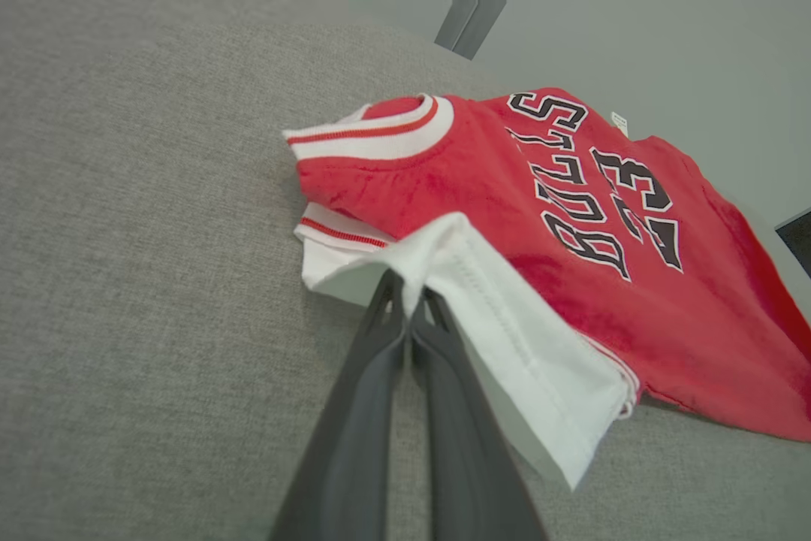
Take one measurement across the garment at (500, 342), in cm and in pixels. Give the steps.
Physical size ≈ 13.4 cm
Opposite edges: (341, 215), (607, 428)
Size in the image = √((607 − 341)² + (428 − 215)²) = 341 px
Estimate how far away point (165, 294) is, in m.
0.127
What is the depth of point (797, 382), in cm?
25.2
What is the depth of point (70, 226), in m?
0.125
